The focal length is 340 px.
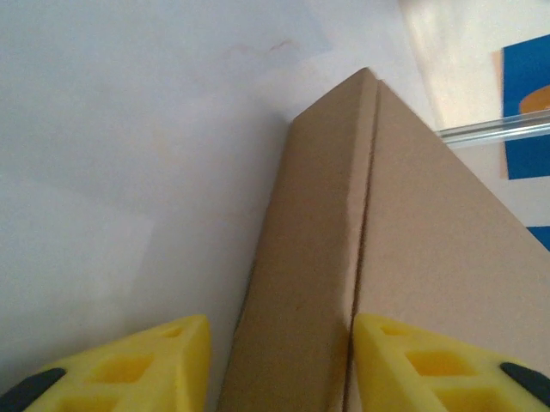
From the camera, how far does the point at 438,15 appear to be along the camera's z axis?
0.514m

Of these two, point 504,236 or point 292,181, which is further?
point 504,236

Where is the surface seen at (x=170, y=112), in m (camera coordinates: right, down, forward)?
(-0.034, -0.030, 0.109)

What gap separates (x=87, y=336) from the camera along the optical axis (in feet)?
0.265

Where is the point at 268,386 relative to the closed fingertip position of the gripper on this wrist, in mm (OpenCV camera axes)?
(-4, 17, 3)

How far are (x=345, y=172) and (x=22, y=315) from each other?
3.83 inches

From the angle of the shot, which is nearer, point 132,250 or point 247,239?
point 132,250

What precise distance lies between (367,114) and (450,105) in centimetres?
72.2

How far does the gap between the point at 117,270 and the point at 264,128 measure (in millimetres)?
92

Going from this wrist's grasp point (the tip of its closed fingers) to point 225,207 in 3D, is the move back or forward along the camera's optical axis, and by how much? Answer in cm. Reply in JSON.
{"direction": "forward", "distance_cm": 3.4}

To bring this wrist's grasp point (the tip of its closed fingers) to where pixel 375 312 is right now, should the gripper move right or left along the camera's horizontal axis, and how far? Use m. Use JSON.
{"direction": "right", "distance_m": 0.029}

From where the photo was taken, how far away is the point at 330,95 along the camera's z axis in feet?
0.499

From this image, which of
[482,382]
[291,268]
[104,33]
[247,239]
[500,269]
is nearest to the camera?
[482,382]

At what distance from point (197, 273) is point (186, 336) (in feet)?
0.120

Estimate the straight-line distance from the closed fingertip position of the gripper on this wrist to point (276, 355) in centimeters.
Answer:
1.2

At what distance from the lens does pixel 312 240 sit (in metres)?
0.114

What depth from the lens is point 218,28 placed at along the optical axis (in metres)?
0.134

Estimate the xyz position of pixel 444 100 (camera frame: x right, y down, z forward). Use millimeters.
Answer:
(363, -225, 720)

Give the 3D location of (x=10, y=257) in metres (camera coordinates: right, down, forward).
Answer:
(-0.055, 0.011, 0.069)

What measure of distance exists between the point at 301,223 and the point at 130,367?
0.236ft

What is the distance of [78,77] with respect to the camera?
3.33 inches

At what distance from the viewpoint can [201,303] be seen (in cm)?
11.3

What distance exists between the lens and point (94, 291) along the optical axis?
0.273 ft

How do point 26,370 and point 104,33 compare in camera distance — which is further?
point 104,33

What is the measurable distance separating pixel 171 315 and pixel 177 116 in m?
0.064

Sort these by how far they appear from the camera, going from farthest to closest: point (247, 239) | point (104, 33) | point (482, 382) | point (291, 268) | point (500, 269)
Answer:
1. point (500, 269)
2. point (247, 239)
3. point (291, 268)
4. point (104, 33)
5. point (482, 382)

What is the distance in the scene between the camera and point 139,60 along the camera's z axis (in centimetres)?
10.1
